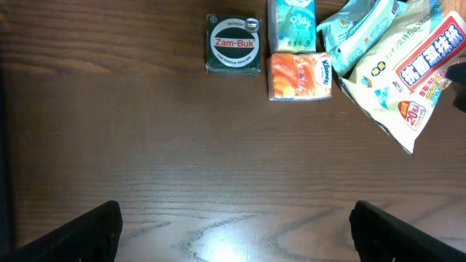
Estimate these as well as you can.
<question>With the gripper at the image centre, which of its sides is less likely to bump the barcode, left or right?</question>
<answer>Left.</answer>
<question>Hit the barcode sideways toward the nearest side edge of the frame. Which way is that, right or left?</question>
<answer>Right.</answer>
